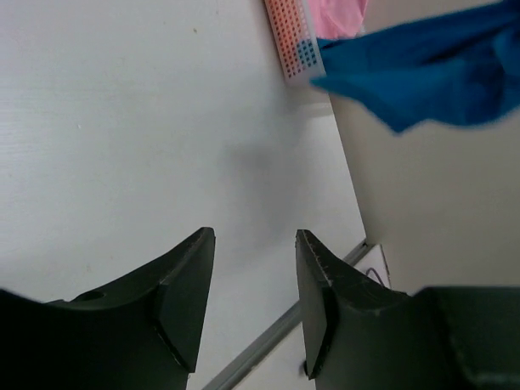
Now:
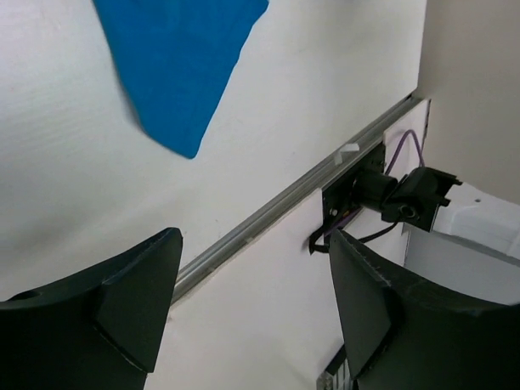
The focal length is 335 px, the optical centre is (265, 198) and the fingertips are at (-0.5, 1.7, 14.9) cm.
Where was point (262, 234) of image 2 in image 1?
[261, 362]
